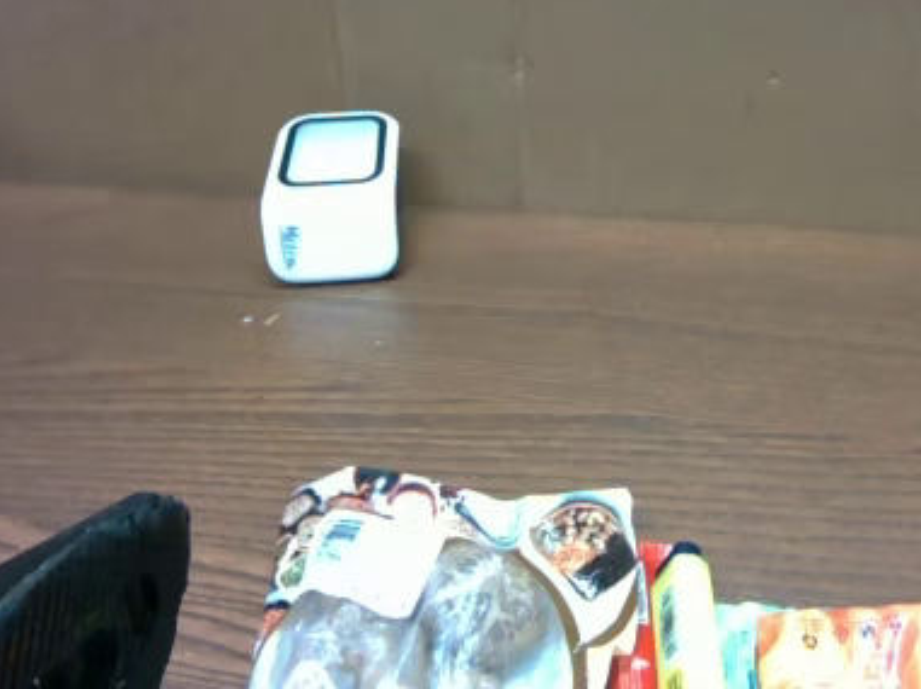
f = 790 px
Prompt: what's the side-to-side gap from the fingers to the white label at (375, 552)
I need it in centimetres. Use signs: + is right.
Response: -7.0

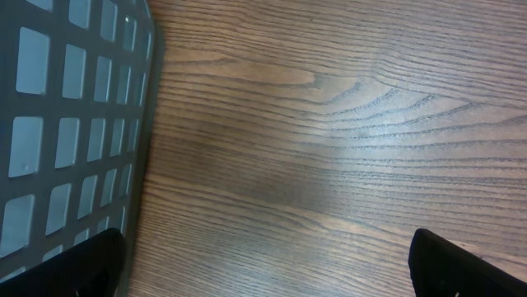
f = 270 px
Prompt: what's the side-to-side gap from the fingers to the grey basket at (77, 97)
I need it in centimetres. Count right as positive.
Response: -10.0

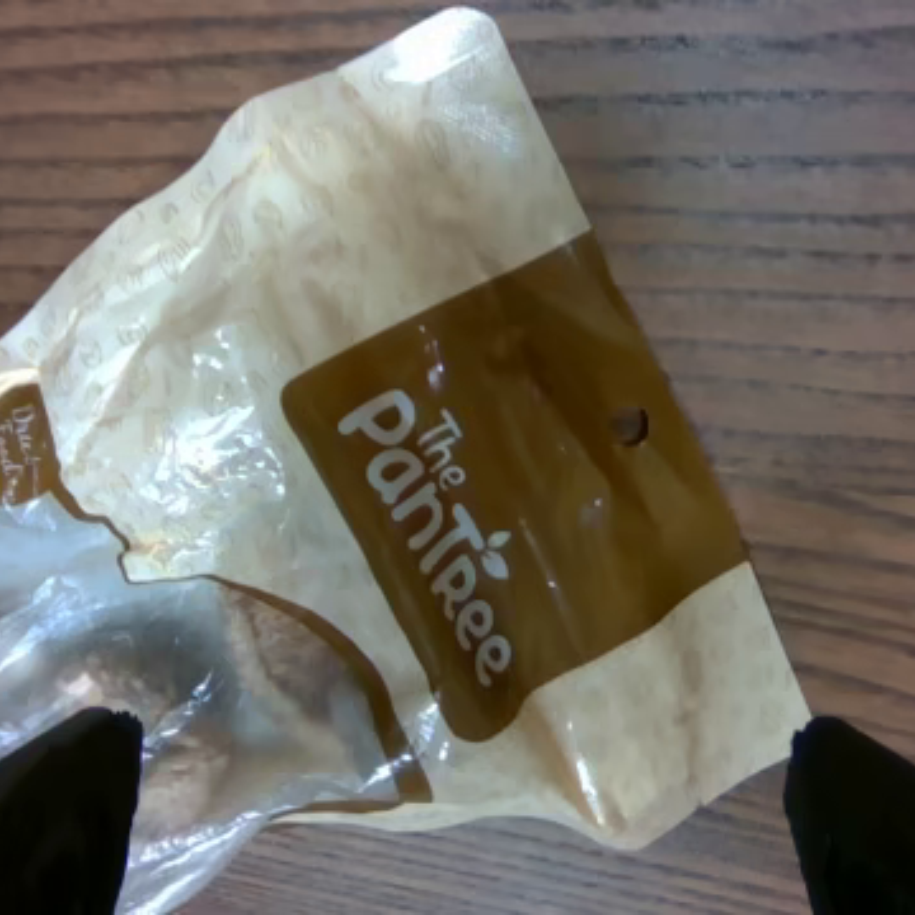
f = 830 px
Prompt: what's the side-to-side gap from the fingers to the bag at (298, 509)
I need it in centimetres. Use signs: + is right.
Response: -2.6

